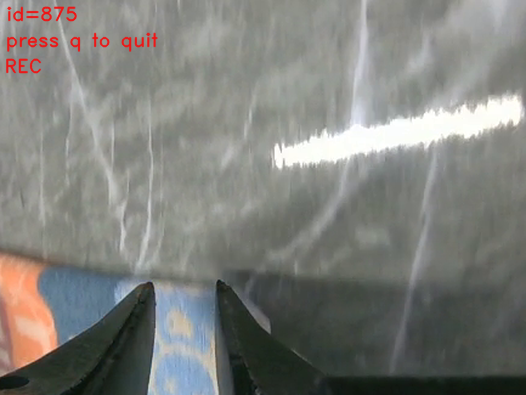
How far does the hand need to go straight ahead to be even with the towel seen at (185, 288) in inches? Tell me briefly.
0.5 inches more.
